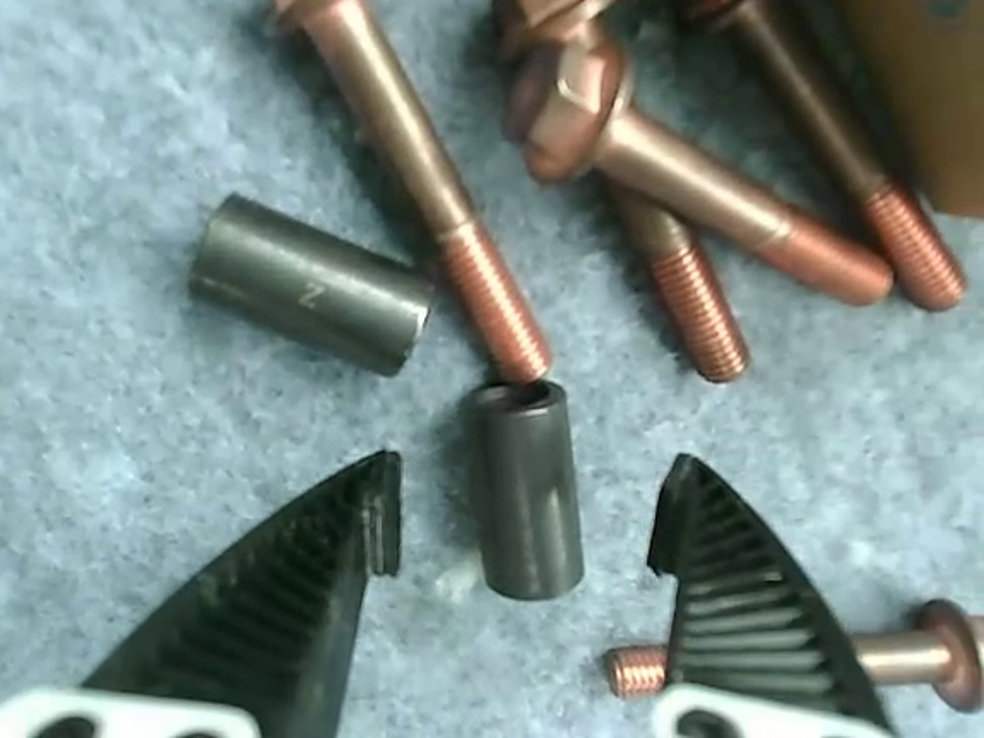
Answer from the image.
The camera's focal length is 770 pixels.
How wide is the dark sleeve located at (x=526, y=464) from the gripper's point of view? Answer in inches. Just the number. 0.7
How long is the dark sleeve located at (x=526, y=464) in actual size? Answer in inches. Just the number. 1.4
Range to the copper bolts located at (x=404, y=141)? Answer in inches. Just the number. 4.5
